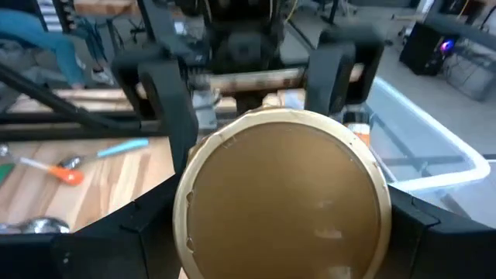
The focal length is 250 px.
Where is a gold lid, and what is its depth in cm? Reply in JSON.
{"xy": [283, 204], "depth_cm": 6.8}
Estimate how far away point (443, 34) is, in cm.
259.4
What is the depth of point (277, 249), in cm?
6.8
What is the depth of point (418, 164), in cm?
36.6
